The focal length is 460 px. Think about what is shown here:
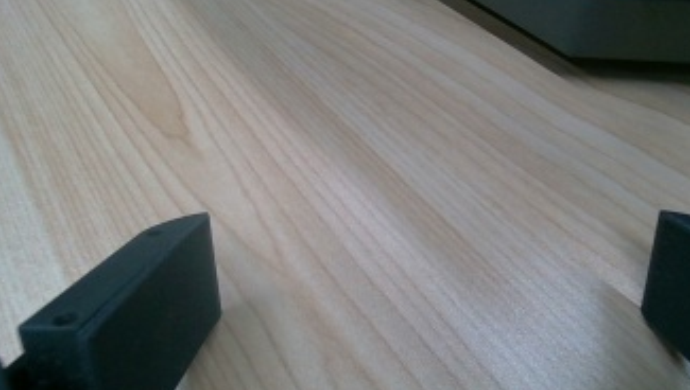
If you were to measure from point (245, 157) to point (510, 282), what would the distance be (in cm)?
5.7

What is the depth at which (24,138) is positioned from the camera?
102 millimetres

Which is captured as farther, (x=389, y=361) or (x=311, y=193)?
(x=311, y=193)

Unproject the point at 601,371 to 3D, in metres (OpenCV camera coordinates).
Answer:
(0.039, 0.027, 0.066)

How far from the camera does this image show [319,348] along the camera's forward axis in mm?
70

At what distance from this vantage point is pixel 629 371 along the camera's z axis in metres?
0.064

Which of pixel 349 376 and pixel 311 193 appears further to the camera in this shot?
pixel 311 193

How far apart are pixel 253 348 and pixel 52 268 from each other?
1.44 inches

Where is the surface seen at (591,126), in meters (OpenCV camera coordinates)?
(0.056, -0.016, 0.100)

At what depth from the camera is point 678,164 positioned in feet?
0.303

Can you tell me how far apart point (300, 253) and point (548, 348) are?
0.043 meters

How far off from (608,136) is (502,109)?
24 mm

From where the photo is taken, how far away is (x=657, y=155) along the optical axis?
93 mm

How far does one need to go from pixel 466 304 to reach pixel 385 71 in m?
0.065

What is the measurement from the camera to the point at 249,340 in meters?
0.067

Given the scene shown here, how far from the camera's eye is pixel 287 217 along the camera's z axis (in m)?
0.087

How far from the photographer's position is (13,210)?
90 millimetres

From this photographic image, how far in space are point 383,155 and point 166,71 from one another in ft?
0.195

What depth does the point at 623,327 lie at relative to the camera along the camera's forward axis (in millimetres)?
67

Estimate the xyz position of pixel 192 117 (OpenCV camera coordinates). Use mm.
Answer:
(-33, -17, 105)

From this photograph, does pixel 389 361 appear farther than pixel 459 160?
No
